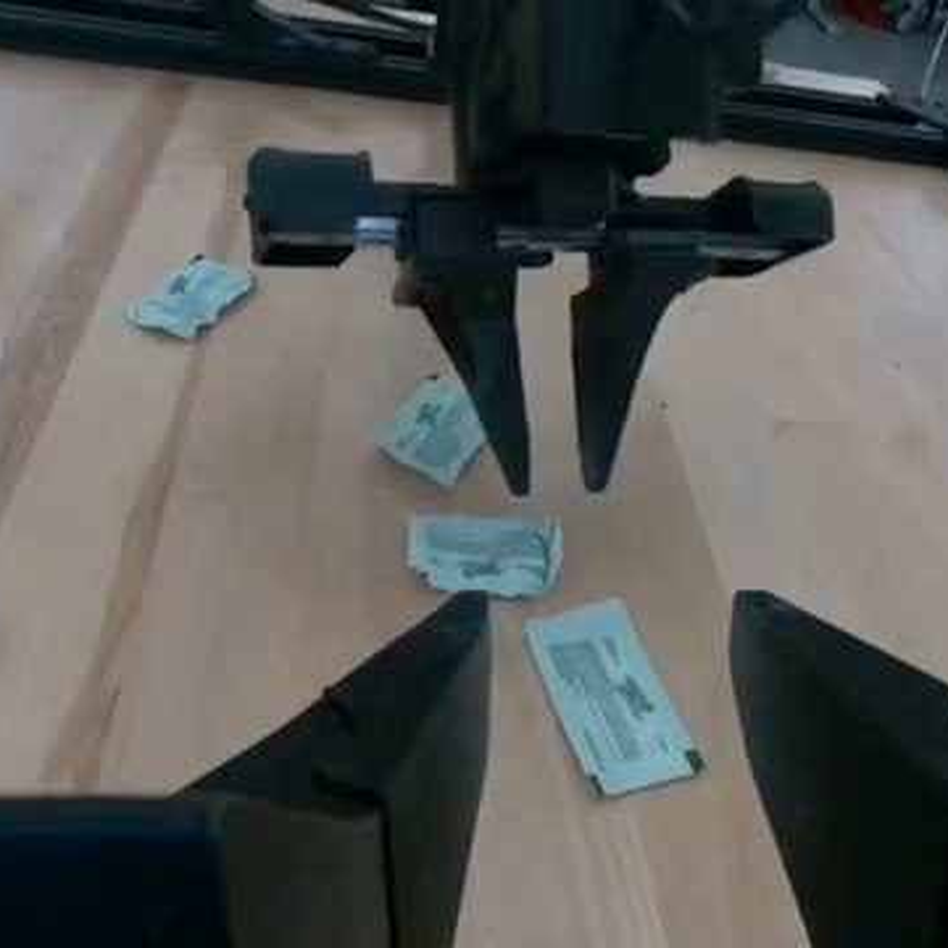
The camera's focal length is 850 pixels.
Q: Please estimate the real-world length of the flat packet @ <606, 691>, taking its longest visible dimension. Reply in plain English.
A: In real life, the flat packet @ <606, 691> is about 60 millimetres long.
